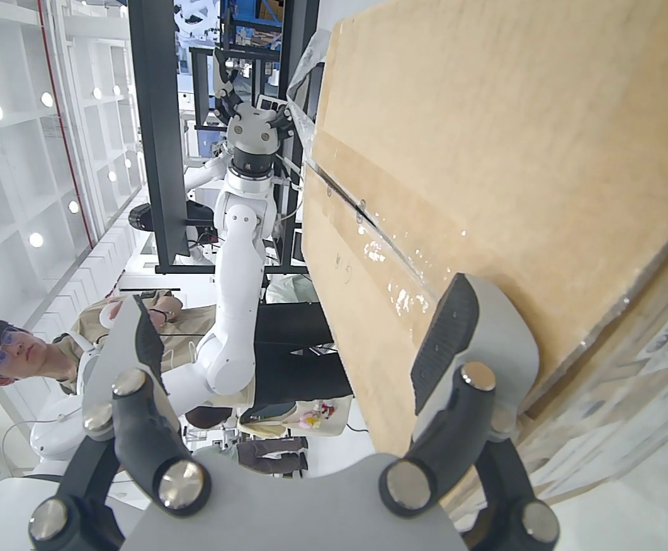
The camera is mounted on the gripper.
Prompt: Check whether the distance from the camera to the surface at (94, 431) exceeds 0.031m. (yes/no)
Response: Yes

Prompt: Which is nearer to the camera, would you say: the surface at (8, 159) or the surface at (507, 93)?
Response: surface at (507, 93)

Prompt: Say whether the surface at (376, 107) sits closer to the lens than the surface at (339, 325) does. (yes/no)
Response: Yes

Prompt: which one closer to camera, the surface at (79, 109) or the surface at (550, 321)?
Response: surface at (550, 321)

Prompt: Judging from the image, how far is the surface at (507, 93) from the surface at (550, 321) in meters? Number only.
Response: 0.074

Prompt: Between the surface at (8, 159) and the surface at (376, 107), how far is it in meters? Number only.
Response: 4.653

